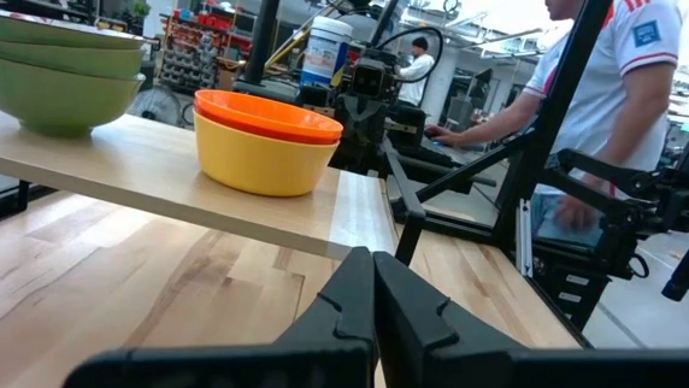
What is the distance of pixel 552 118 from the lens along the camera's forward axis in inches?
34.33

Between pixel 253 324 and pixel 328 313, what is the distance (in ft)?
1.05

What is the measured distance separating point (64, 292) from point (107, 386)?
1.244ft

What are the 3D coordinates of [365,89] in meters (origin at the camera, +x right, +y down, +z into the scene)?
(0.031, -0.156, 0.588)

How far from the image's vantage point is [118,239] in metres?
0.43

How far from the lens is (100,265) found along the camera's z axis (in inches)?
15.02

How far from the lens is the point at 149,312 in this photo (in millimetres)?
339

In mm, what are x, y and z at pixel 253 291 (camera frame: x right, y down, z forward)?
(-97, 103, 412)

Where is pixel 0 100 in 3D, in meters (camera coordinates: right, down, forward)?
(-0.246, -0.067, 0.274)

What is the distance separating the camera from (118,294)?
35.0cm

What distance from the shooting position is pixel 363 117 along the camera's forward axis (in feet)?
1.76

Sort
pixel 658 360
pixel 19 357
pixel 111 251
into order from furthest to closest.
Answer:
1. pixel 111 251
2. pixel 19 357
3. pixel 658 360

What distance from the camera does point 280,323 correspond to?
1.227ft

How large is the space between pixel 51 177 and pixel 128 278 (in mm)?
162

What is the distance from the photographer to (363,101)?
0.57 metres

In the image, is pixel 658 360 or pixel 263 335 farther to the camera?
pixel 263 335

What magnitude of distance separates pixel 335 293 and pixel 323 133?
0.22 m

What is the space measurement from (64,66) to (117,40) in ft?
0.14

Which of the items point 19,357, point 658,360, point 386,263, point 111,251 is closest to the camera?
point 658,360

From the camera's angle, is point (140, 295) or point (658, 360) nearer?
point (658, 360)

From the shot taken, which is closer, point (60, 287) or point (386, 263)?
point (386, 263)

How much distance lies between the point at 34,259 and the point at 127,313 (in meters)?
0.12

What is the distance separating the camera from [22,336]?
0.921ft
